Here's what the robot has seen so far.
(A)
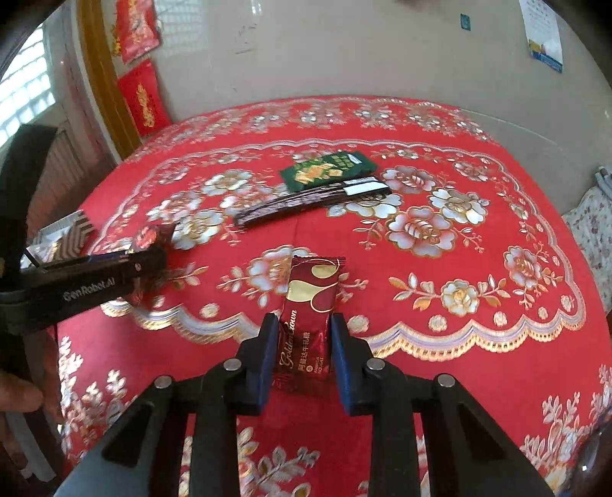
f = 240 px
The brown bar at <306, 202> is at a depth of 7.6 inches.
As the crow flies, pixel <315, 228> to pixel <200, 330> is 4.5 inches.
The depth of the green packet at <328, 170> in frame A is 8.7 inches.
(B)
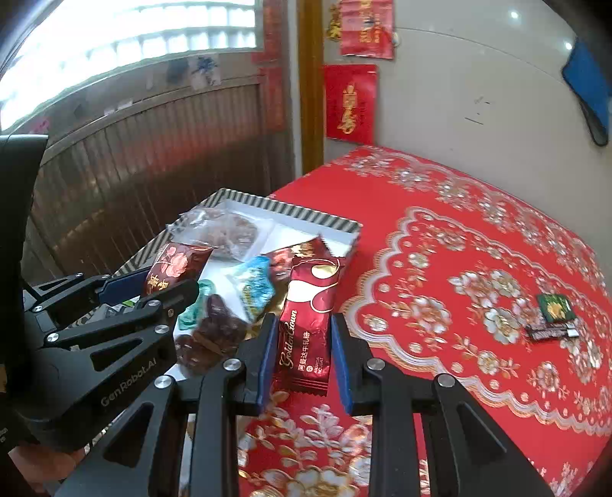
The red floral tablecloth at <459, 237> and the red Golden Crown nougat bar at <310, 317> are 12.2 inches apart.
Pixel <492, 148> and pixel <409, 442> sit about 27.3 inches from each other.
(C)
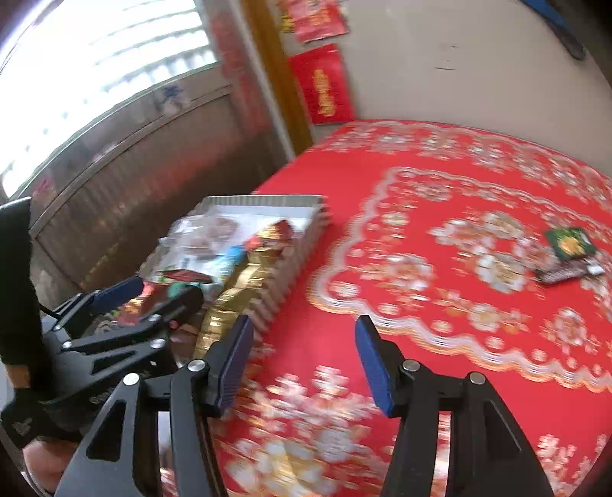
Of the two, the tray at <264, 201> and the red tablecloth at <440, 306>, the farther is the tray.
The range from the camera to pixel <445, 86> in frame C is 15.3 inches.
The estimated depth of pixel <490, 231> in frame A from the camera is 6.4 inches.
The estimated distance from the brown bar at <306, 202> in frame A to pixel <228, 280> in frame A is 3.5 inches.
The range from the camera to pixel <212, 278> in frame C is 9.1 inches.
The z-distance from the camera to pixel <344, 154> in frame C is 17.1 inches.
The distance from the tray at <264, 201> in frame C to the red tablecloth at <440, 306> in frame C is 10.0 inches.
